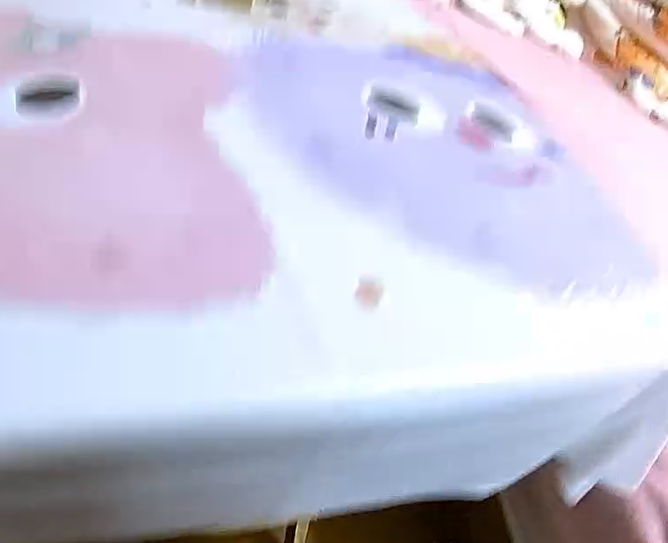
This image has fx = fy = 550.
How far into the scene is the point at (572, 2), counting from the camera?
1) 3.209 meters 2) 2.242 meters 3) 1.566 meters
3) 1.566 meters
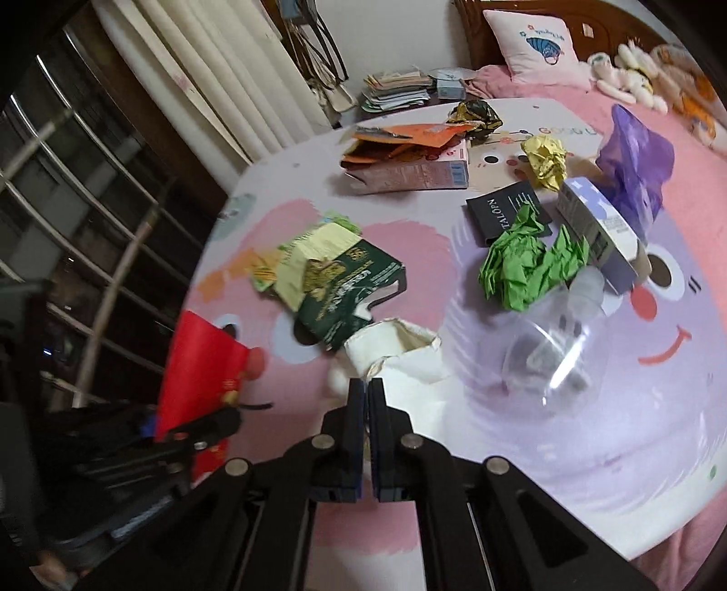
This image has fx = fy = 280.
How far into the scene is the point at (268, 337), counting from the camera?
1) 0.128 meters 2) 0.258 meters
2) 0.258 meters
